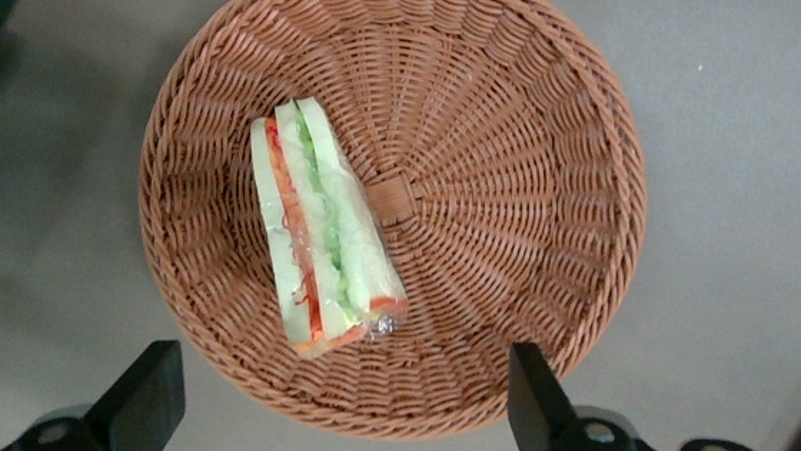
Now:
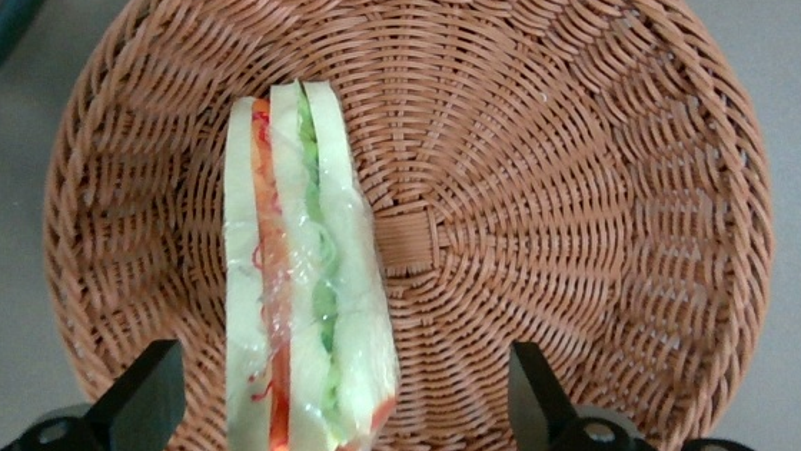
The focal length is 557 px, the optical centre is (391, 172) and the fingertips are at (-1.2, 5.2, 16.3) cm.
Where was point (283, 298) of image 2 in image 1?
[305, 243]
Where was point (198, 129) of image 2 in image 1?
[230, 147]
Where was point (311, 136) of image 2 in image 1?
[307, 137]
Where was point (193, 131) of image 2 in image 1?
[227, 148]
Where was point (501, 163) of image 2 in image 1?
[447, 131]
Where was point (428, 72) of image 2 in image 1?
[383, 75]
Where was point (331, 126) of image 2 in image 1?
[320, 128]
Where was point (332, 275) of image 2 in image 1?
[333, 224]
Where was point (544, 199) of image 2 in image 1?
[483, 150]
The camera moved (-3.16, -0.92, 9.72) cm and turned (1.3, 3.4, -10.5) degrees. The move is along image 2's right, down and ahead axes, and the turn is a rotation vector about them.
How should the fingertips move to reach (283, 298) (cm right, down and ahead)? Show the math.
In image 1: (305, 243)
Lens distortion: small
Corrected for the turn = (305, 243) rotated by (-1.3, -3.4, 10.5) degrees = (258, 237)
Parallax in y = 237 - 298 = -61 px
Pixels from centre = 237 - 172 = 65 px
Depth = (focal length * move down - pixels from centre * move ahead) / parallax = (557 * (-0.92) - 65 * 9.72) / (-61) = (-512.44 - 631.8) / (-61) = -1144.24 / (-61) = 18.8 cm
Right of the camera = (x - centre x) * depth / focal length = (283 - 391) * 18.8 / 557 = -3.6 cm
Down from the camera = (y - centre y) * depth / focal length = (298 - 172) * 18.8 / 557 = 4.3 cm
From the fingertips = (right, down, depth) - fingertips = (-3.6, 4.3, 18.8) - (-1.2, 5.2, 16.3) = (-2.4, -0.9, 2.5) cm
Between the fingers? no
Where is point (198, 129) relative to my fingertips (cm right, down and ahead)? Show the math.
In image 1: (230, 147)
Lens distortion: small
Corrected for the turn = (230, 147) rotated by (-1.3, -3.4, 10.5) degrees = (200, 127)
Parallax in x = 200 - 198 = 2 px, too small to triangulate
Depth ~ 25.5 cm
Right of the camera = (x - centre x) * depth / focal length = (198 - 391) * 25.5 / 557 = -8.8 cm
Down from the camera = (y - centre y) * depth / focal length = (129 - 172) * 25.5 / 557 = -2.0 cm
From the fingertips = (right, down, depth) - fingertips = (-8.8, -2.0, 25.5) - (-1.2, 5.2, 16.3) = (-7.6, -7.2, 9.2) cm
Between the fingers? no
